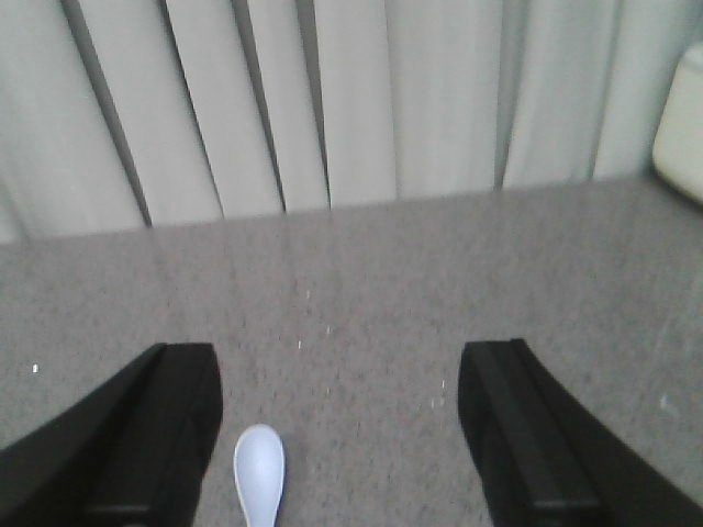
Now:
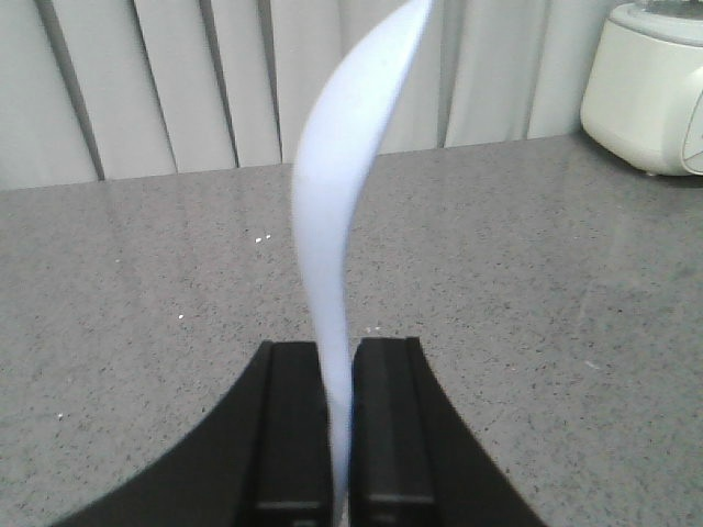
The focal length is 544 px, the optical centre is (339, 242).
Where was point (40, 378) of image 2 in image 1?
hidden
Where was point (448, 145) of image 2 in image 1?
[506, 191]
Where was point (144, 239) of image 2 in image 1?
[191, 293]
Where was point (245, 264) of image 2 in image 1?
[295, 321]
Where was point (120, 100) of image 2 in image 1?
[168, 148]
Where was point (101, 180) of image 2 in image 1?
[148, 227]
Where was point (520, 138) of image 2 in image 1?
[585, 182]
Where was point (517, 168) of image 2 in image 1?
[584, 212]
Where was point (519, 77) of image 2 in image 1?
[583, 115]
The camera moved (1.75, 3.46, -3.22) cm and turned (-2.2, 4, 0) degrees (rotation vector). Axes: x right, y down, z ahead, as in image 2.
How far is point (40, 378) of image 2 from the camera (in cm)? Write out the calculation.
Match in image 1: hidden, so can't triangulate
Depth ≈ 44.7 cm
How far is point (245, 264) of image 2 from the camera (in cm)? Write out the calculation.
Match in image 1: (295, 321)
Lens distortion: small
With the camera's turn undone = (295, 321) rotated by (2.2, -4, 0) degrees = (257, 300)
Shift in y = 300 - 264 = 36 px
Pixels from centre = 300 - 242 = 58 px
Depth = (focal length × move down - pixels from centre × move ahead) / shift = (544 × 3.46 - 58 × (-3.22)) / 36 = (1882.24 - (-186.76)) / 36 = 2069 / 36 = 57.5 cm
